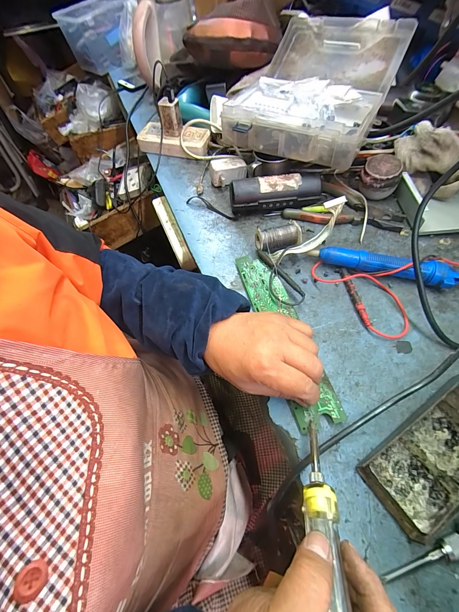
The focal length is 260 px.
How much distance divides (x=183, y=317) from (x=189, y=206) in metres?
0.287

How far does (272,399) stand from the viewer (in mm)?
303

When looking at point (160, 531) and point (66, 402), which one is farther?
point (160, 531)

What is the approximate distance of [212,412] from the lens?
39.1cm

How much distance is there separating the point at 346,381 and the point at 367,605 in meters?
0.185

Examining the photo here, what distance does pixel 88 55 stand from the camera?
82.8 cm

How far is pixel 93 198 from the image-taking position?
27.47 inches

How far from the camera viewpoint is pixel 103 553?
174 millimetres

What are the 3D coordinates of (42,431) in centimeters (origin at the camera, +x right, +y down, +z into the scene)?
(-11.9, 8.0, 16.7)

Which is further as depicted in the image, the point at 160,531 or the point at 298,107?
the point at 298,107

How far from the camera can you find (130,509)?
0.648 feet

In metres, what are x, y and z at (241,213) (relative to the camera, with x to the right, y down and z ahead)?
(0.022, -0.161, 0.459)

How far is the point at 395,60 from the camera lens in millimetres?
452

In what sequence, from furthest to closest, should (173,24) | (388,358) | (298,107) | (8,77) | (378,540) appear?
(8,77) → (173,24) → (298,107) → (388,358) → (378,540)

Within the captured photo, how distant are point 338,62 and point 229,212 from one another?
13.87 inches

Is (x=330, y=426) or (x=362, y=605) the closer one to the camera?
(x=362, y=605)

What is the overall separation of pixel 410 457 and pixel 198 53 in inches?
28.40

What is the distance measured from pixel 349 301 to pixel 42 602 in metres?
0.389

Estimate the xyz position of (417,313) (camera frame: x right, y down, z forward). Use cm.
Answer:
(25.5, 1.0, 35.8)

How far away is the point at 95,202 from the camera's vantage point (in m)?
0.699

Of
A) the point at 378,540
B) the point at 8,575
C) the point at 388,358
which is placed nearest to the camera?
the point at 8,575

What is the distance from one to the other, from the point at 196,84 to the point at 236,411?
0.719 m

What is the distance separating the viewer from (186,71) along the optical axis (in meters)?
0.597
